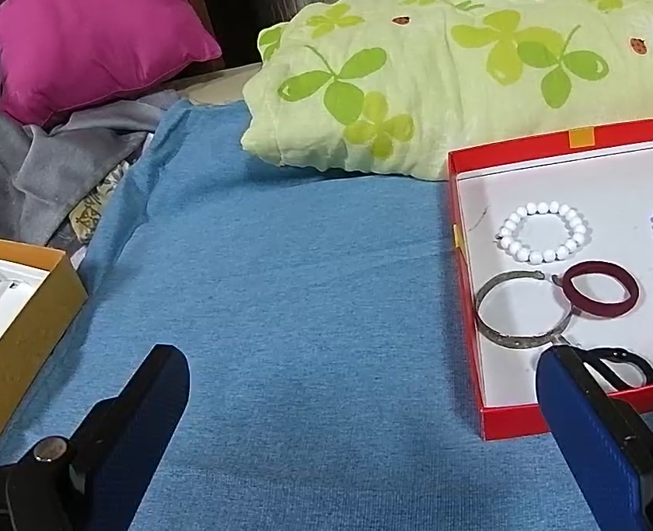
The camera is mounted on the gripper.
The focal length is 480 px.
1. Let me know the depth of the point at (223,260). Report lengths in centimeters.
43.2
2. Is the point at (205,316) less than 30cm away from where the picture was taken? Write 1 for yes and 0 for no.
0
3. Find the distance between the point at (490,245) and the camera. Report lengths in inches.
13.3
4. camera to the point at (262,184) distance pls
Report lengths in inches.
21.0
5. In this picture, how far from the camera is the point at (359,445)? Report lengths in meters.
0.249
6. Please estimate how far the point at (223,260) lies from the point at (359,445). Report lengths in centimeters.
23.8
